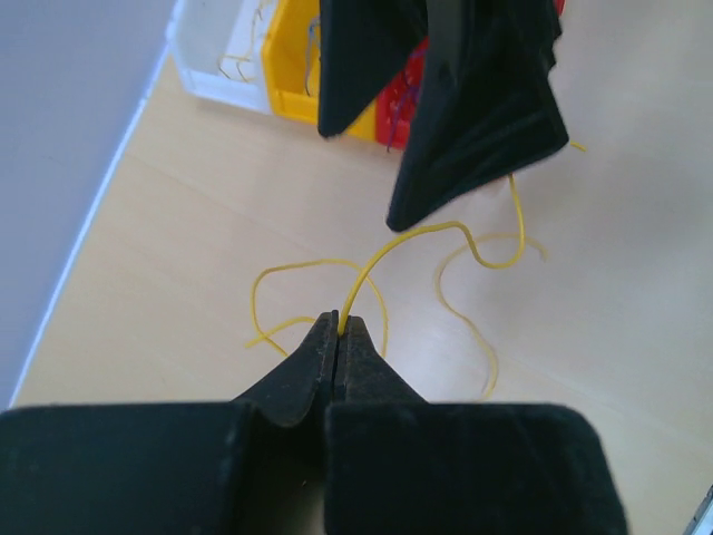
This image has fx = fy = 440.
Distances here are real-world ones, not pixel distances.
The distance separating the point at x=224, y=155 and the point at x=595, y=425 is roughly 46.9 cm.
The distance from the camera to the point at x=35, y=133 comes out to 46.3 cm.
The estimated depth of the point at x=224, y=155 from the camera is 50.6 cm.
